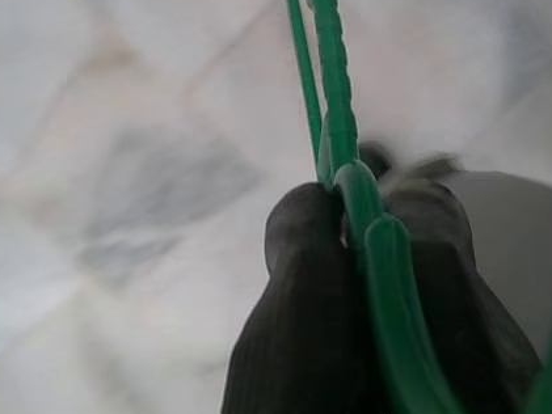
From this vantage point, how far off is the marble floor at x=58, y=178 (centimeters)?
about 64cm

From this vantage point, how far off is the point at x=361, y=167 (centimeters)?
about 10cm

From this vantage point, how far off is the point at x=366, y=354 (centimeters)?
about 6cm

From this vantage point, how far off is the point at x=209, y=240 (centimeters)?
about 62cm

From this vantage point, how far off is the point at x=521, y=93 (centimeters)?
about 54cm

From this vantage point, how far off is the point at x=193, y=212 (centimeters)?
about 62cm

